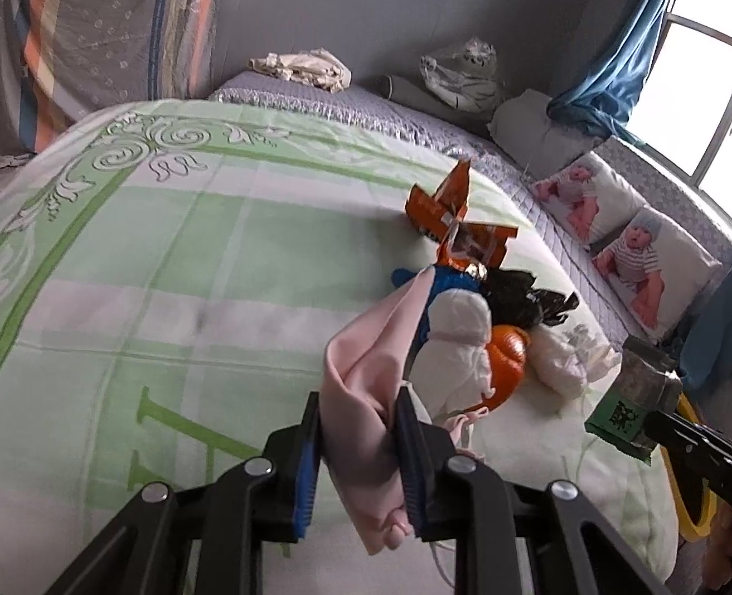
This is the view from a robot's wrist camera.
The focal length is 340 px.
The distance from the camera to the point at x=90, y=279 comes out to 0.173 m.
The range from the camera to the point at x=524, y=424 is 0.206 m.
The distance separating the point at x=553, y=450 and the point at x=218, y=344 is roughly 0.228 m.
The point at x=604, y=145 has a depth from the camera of 1.222 m.
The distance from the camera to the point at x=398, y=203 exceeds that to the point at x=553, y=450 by 0.178 m.
